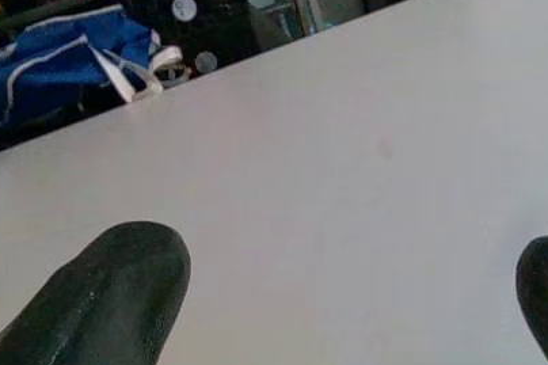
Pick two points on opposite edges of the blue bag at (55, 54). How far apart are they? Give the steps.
Actual size ~ 13.6 cm
Edge pixels: (47, 21), (69, 106)
Apparent size = sqrt((69 - 47)**2 + (106 - 21)**2) = 88 px
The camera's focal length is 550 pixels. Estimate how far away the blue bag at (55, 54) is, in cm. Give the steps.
Depth = focal length * actual size / apparent size = 550 * 13.6 / 88 = 85.0 cm
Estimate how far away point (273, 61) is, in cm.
77.3
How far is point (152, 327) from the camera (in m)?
0.089
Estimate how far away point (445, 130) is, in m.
0.437
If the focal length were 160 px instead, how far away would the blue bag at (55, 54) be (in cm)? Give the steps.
Depth = focal length * actual size / apparent size = 160 * 13.6 / 88 = 24.7 cm
